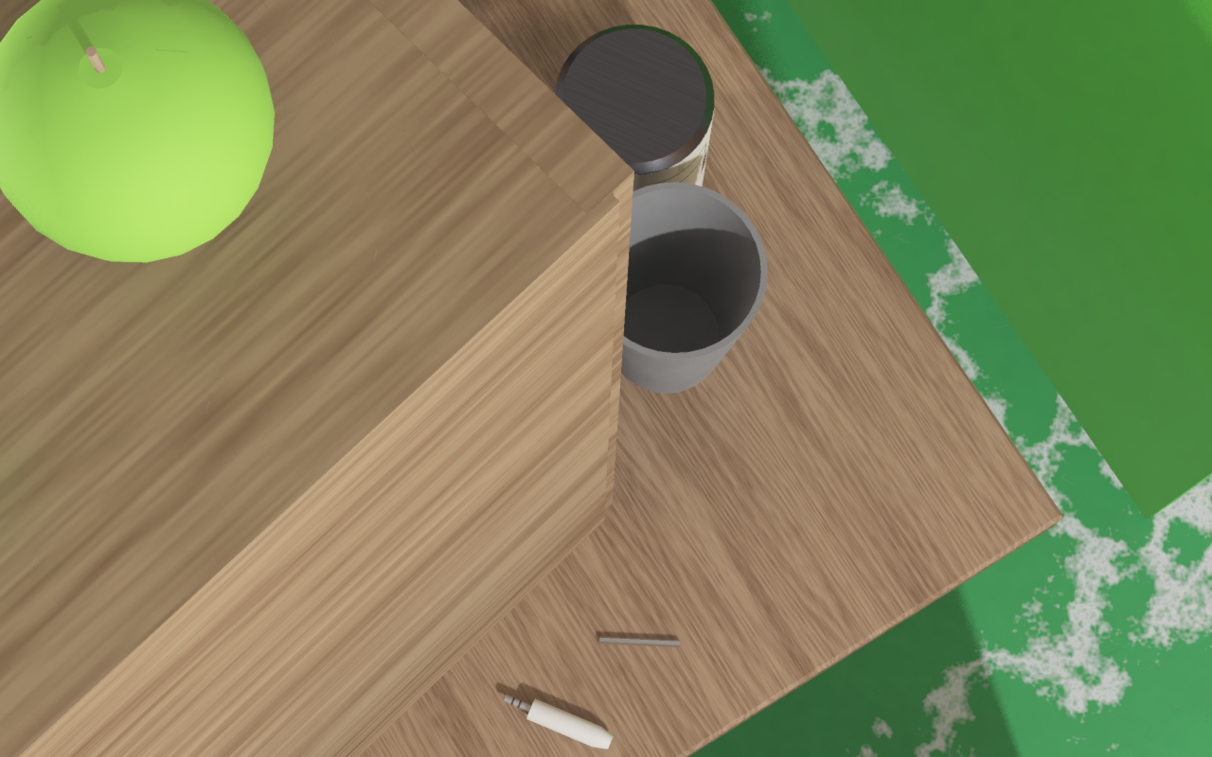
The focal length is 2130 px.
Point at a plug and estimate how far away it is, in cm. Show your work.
Location: (563, 723)
Opposite edges: (503, 697), (610, 742)
Span in the image = √((610 − 503)² + (742 − 697)²) = 116 px
Real span ≈ 5.5 cm
Distance from the camera = focal length × real span / span in the image = 2130 × 5.5 / 116 = 101.0 cm
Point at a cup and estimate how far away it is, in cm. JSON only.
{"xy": [687, 284], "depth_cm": 106.0}
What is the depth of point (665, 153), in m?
0.97
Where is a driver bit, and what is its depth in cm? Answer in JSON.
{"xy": [639, 642], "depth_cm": 102.1}
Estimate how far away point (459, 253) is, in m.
0.58
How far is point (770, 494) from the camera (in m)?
1.04
